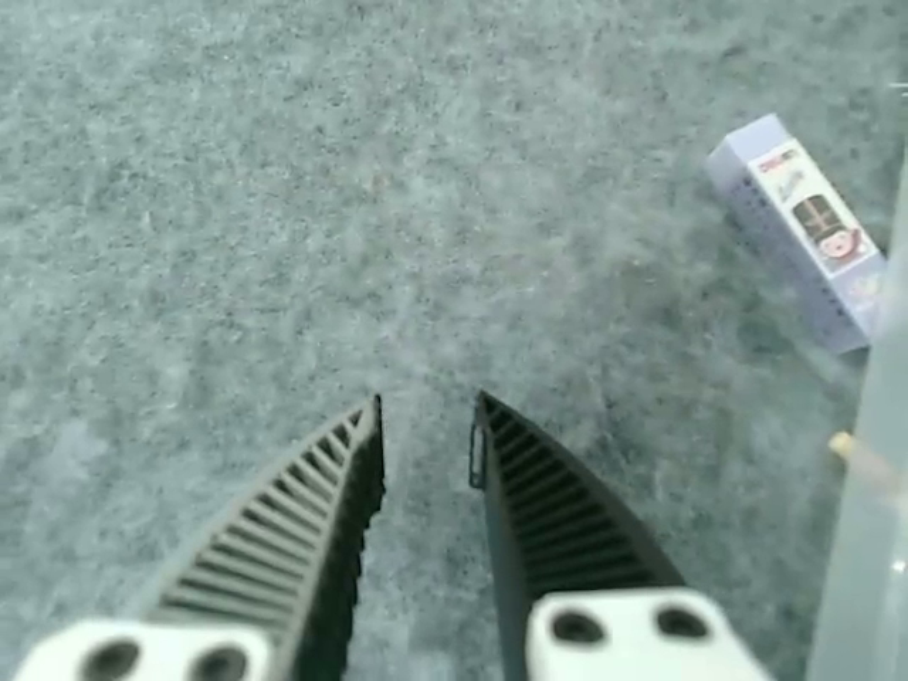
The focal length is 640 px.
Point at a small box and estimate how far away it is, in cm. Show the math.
Pixel: (800, 229)
Edges: (734, 129), (873, 330)
Apparent span = sqrt((873 - 734)^2 + (330 - 129)^2) = 244 px
Real span ≈ 6.1 cm
Distance = focal length * real span / apparent span = 640 * 6.1 / 244 = 16.0 cm
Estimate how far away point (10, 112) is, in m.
0.187
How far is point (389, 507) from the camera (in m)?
0.159
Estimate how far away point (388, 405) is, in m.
0.164
